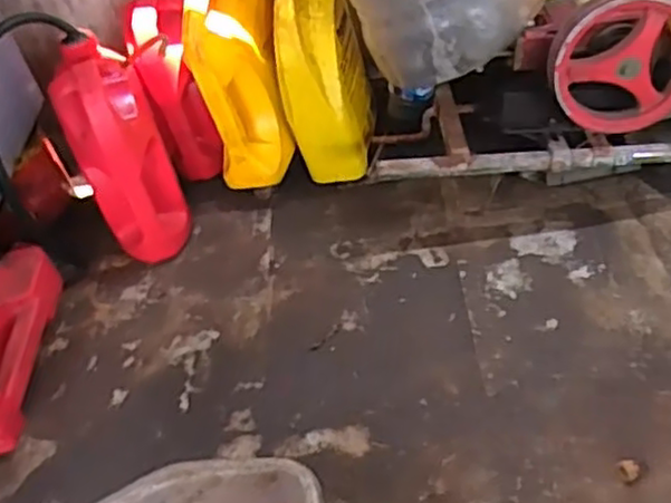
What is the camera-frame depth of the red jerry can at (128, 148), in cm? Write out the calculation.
Edge pixels: (76, 40), (165, 261)
Actual size across the view ≈ 33.4 cm
Size in pixels = √((165 − 76)² + (261 − 40)²) = 238 px
Focal length ≈ 760 px
Distance = focal length × actual size ÷ size in pixels = 760 × 33.4 ÷ 238 = 106.7 cm
